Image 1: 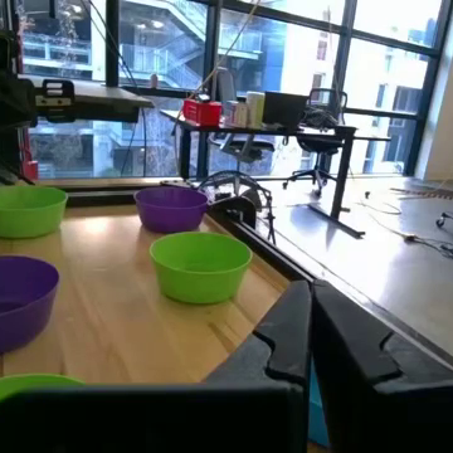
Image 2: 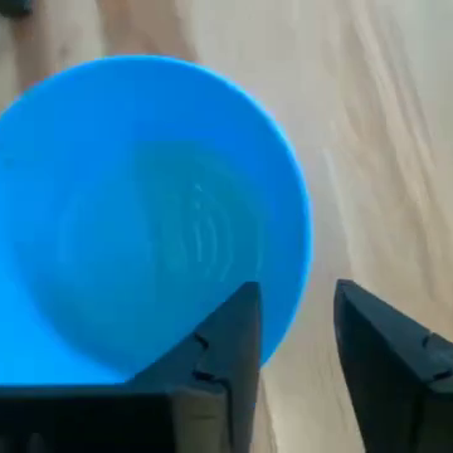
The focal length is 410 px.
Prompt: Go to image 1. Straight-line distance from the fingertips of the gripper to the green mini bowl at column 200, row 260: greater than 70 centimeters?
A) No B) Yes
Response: A

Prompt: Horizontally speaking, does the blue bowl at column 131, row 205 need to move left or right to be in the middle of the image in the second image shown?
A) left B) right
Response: B

